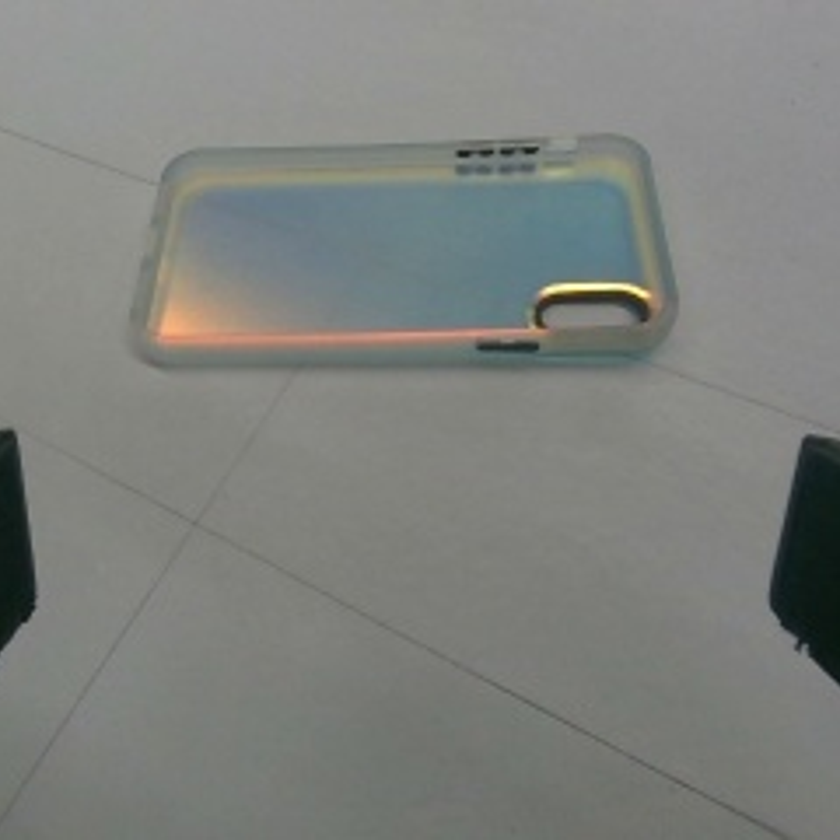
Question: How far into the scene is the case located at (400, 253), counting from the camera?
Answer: Around 22.7 centimeters.

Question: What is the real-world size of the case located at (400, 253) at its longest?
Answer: I'd guess 15.6 centimeters.

